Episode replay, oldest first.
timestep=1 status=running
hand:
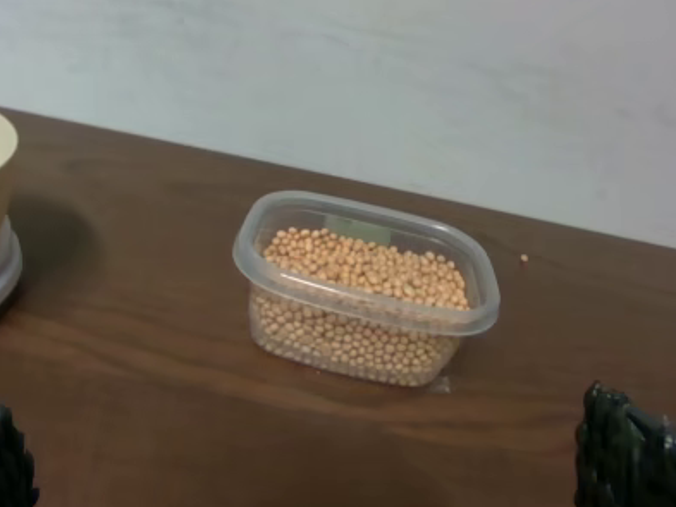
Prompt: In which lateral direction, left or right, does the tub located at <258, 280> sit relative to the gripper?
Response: Left

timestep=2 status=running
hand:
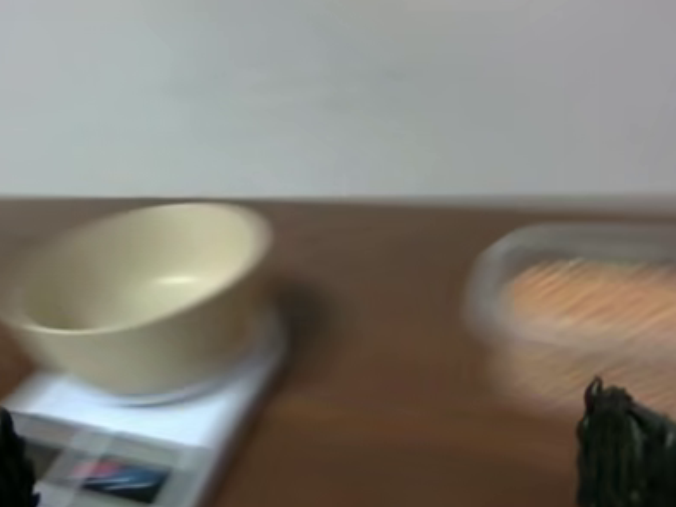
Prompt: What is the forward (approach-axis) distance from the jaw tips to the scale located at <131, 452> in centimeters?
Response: Approx. 17.7 cm

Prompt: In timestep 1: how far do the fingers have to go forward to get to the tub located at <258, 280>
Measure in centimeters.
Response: Approx. 20.3 cm

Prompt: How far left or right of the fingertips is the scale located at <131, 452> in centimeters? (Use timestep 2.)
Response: Left by 9.3 cm

